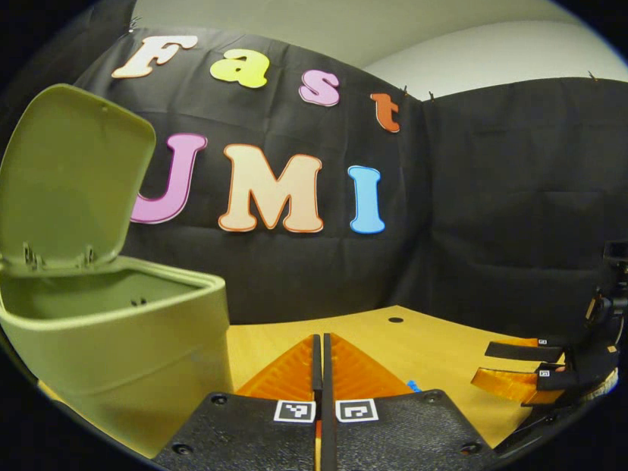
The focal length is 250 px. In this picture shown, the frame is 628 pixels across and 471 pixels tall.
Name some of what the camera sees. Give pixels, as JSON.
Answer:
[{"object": "lid", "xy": [70, 177]}]

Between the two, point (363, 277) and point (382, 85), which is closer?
point (363, 277)

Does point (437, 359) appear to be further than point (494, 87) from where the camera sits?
No

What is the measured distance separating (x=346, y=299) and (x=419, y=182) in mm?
703

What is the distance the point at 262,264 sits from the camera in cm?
71.8

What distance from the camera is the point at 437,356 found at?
19.83 inches

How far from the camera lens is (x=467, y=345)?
53.8 centimetres

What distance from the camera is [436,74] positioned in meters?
1.083

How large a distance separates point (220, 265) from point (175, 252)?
0.136 metres

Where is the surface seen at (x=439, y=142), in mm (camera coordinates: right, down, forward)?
(646, -543, 1046)

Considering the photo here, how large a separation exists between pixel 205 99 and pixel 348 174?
59.4 centimetres

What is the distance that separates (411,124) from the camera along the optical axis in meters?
1.066

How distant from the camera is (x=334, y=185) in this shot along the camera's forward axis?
839mm

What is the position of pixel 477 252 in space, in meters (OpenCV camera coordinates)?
(0.687, 0.087, 0.856)

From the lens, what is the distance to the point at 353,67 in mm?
925

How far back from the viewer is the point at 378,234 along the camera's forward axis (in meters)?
0.931

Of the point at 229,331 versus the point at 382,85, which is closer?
the point at 229,331

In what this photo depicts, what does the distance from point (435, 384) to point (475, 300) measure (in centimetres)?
61.6
